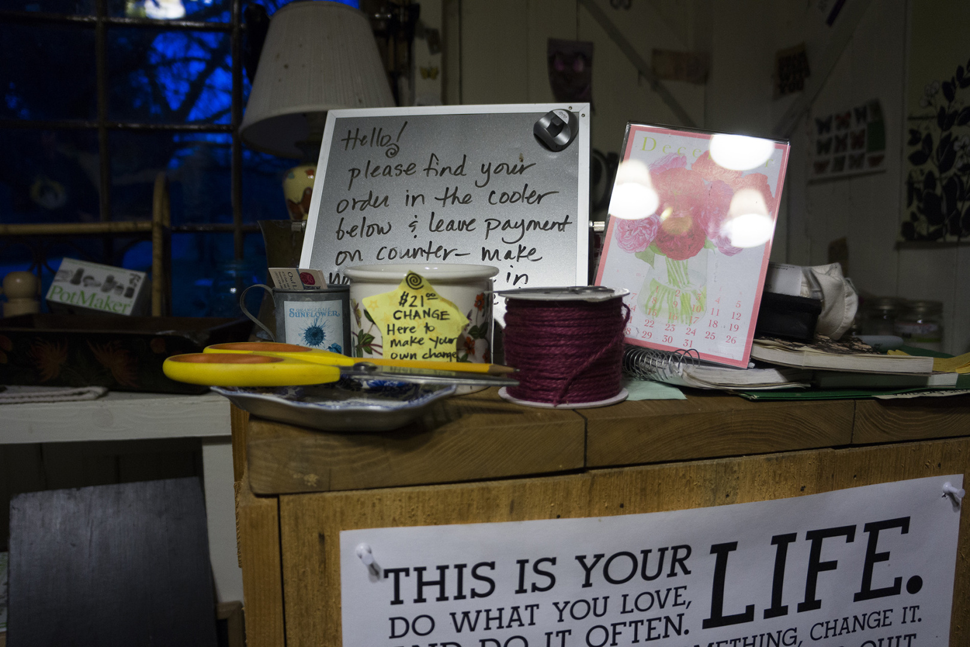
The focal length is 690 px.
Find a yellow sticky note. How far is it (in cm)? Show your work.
Pixel: (416, 321)
Opposite edges: (367, 297), (457, 345)
Apparent span = √((457 - 367)² + (345 - 297)²) = 102 px
True span ≈ 6.9 cm
Depth = focal length · true span / apparent span = 690 · 6.9 / 102 = 46.7 cm
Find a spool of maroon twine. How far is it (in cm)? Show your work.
Pixel: (566, 349)
Opposite edges: (505, 350), (622, 347)
Apparent span = √((622 - 505)² + (350 - 347)²) = 117 px
True span ≈ 7.7 cm
Depth = focal length · true span / apparent span = 690 · 7.7 / 117 = 45.4 cm
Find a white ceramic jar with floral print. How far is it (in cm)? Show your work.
Pixel: (444, 284)
Opposite edges: (351, 300), (491, 308)
Apparent span = √((491 - 351)² + (308 - 300)²) = 140 px
True span ≈ 9.7 cm
Depth = focal length · true span / apparent span = 690 · 9.7 / 140 = 47.8 cm
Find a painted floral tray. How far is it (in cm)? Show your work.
Pixel: (340, 402)
Opposite edges: (214, 391), (453, 393)
Apparent span = √((453 - 214)² + (393 - 391)²) = 239 px
True span ≈ 14.4 cm
Depth = focal length · true span / apparent span = 690 · 14.4 / 239 = 41.6 cm
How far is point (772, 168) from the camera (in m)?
0.533
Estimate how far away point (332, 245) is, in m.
0.623
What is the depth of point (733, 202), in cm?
53.6
